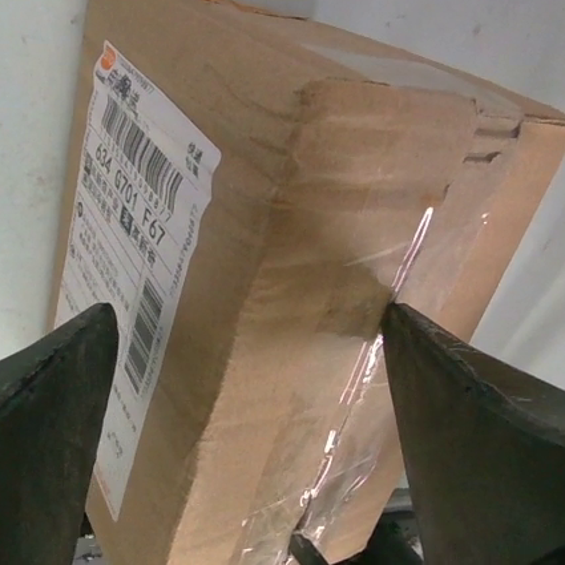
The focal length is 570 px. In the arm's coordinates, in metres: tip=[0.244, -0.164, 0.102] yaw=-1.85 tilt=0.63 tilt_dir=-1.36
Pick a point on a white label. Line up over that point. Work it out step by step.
White label: at (149, 156)
Going straight down, the gripper lands at: (248, 315)
Offset right in the picture ≈ -0.009 m
Offset up in the picture ≈ 0.035 m
Picture right, in the arm's axes = (cos(yaw), sin(yaw)) = (cos(-1.85), sin(-1.85)) = (-0.276, -0.961)
Picture up, in the arm's axes = (-sin(yaw), cos(yaw)) = (0.961, -0.276)
Move = offset right × picture right + offset up × picture up = -0.009 × (-0.276, -0.961) + 0.035 × (0.961, -0.276) = (0.036, -0.001) m
Target = tip + move = (0.244, -0.164) + (0.036, -0.001) = (0.280, -0.165) m
Length of the move = √(0.036² + (-0.001)²) = 0.036 m
Already lined up (within 0.02 m)? 0.036 ≥ 0.02, so no
